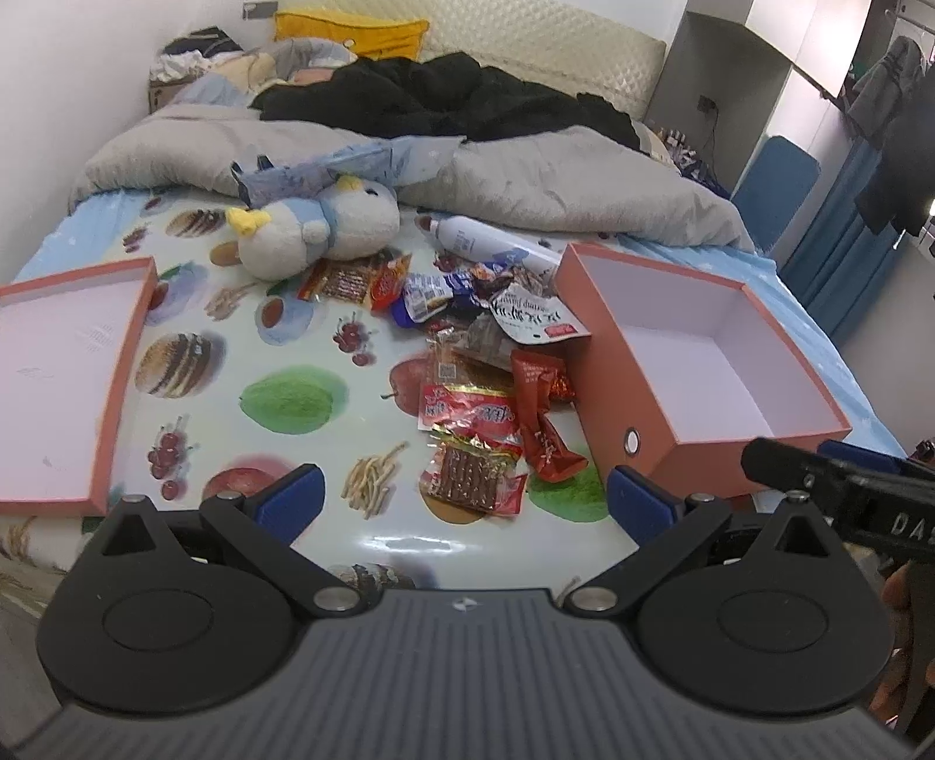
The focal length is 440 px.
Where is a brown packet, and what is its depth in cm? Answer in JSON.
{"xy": [550, 458], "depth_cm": 40.4}
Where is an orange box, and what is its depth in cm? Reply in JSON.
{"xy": [686, 370], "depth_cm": 58.1}
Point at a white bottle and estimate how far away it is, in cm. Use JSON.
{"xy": [462, 235], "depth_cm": 61.3}
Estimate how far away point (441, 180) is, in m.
0.683
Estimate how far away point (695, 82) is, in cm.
169.2
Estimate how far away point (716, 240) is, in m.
0.924
